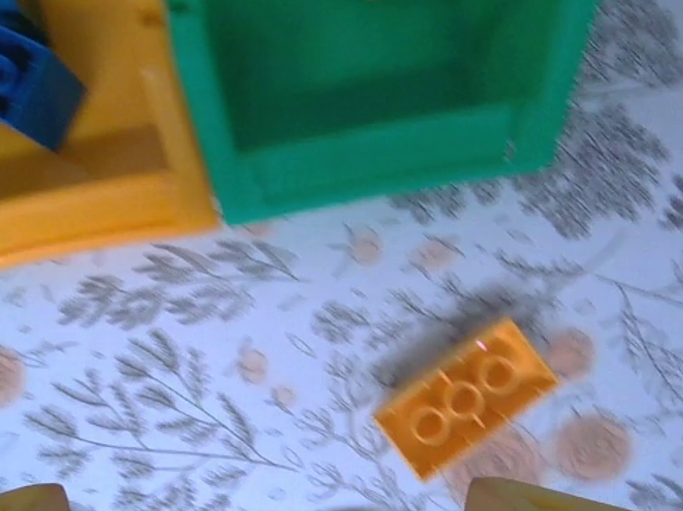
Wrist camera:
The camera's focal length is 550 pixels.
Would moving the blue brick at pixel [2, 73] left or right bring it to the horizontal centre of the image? right
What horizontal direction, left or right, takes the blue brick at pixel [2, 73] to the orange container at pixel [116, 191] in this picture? right
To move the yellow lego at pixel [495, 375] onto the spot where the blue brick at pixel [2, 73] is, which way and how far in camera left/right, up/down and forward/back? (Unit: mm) left by 187 millimeters; up by 114 millimeters; back by 5 millimeters
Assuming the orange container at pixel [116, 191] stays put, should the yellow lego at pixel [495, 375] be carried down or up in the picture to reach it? up
